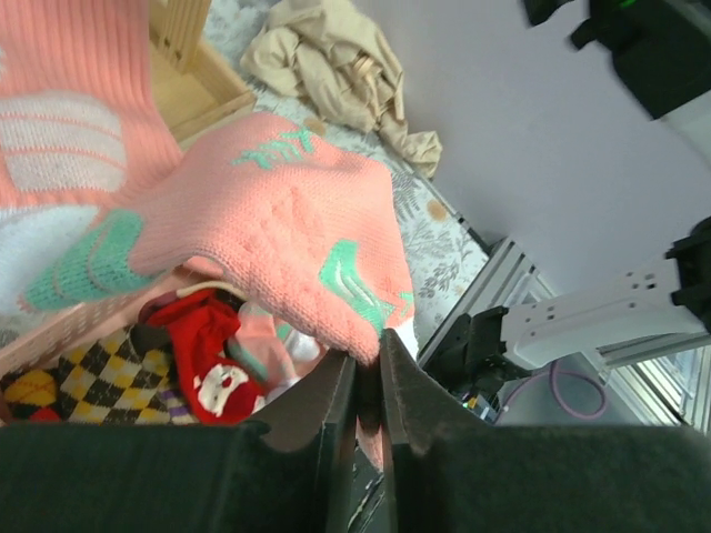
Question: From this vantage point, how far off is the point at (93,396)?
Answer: 40.2 centimeters

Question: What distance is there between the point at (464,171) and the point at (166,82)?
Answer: 49.7 centimeters

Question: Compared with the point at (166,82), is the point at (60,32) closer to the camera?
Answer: yep

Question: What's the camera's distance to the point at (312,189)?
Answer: 13.0 centimeters

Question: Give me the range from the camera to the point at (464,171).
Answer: 84.7 centimeters

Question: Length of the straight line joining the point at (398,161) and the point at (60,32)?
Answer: 68.0 centimeters

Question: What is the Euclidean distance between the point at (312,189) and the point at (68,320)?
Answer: 36.8 centimeters

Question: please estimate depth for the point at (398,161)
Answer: 80.2 centimeters

